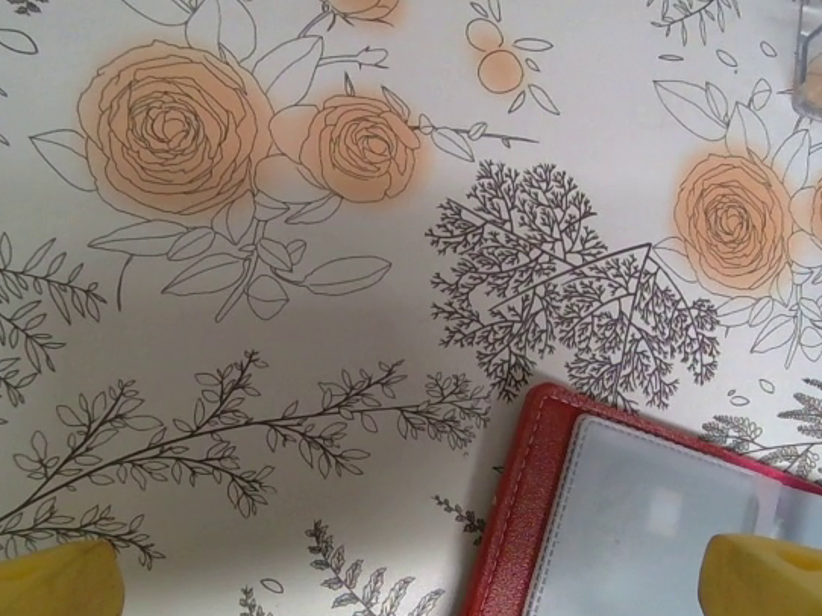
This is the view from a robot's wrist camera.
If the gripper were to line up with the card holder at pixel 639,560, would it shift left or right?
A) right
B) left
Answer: A
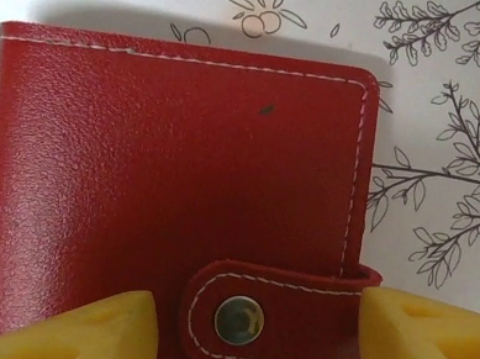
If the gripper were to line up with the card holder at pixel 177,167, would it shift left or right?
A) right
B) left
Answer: B
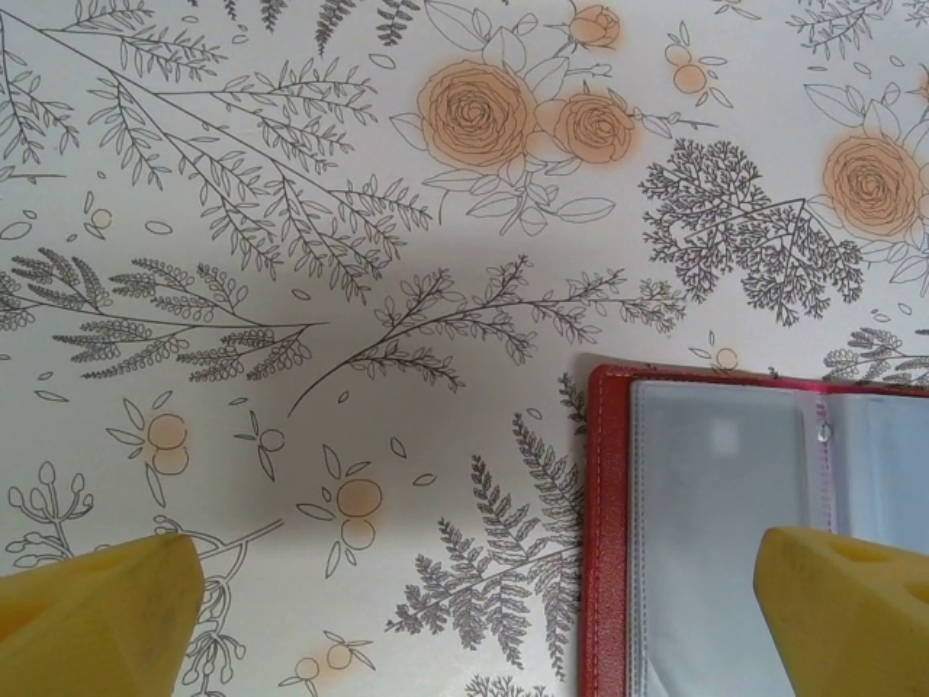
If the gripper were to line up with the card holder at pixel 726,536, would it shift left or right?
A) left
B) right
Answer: B
